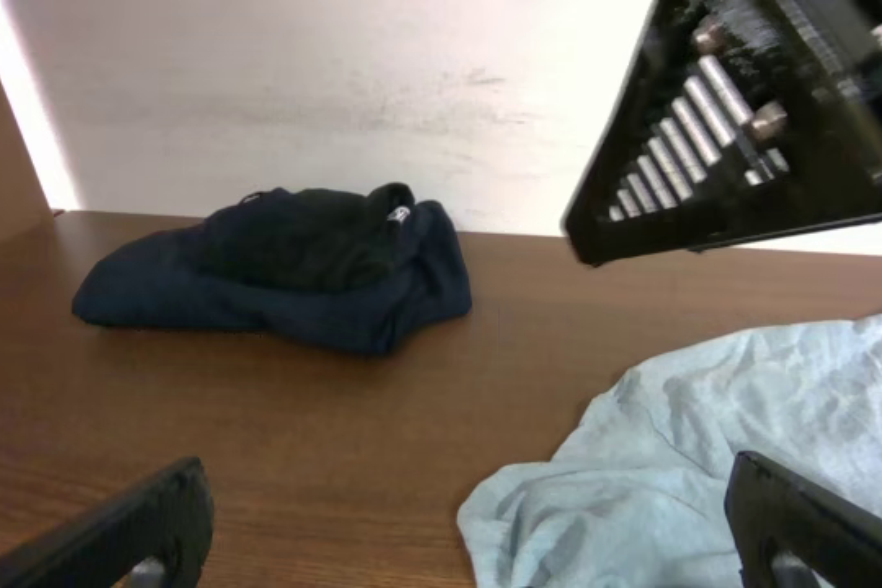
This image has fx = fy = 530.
How far from the tips of my gripper is the dark navy garment at <142, 288>? -> approx. 40.9 centimetres
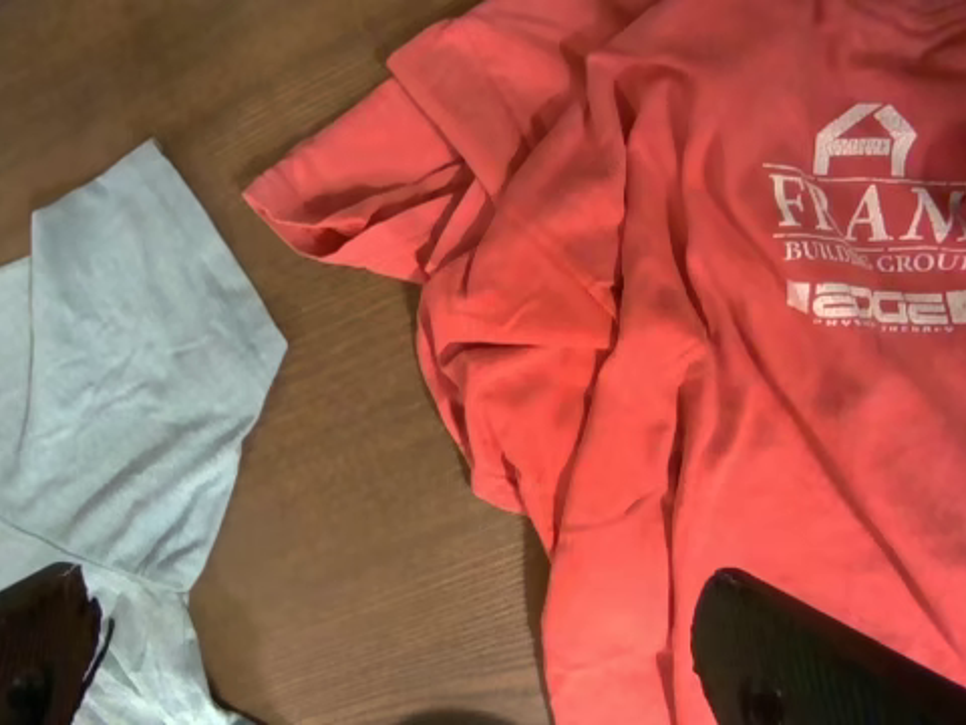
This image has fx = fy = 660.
How far from the tips of my gripper is the red T-shirt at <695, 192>? -> approx. 23.6 centimetres
